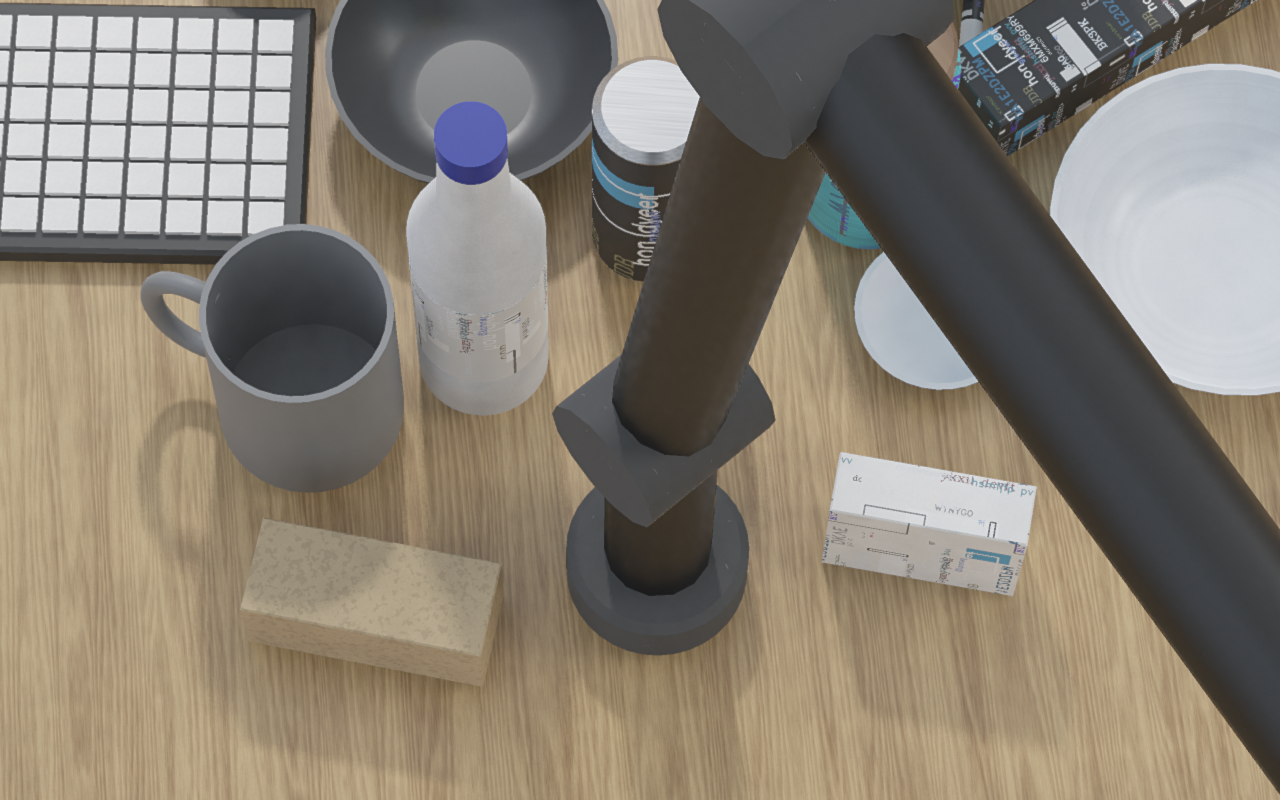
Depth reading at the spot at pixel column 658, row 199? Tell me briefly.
5.9 feet, roughly.
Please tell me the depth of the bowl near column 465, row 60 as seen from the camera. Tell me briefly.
Somewhere near 6.3 feet.
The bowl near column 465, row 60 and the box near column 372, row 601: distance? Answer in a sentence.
My estimate is 1.0 feet.
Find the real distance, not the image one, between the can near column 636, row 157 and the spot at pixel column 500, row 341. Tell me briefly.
Roughly 0.3 feet.
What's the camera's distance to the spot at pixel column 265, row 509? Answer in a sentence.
It's roughly 6.1 feet from the lens.
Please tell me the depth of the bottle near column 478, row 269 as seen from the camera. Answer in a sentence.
The bottle near column 478, row 269 sits about 5.7 feet away.
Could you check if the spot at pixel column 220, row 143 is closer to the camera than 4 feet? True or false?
false
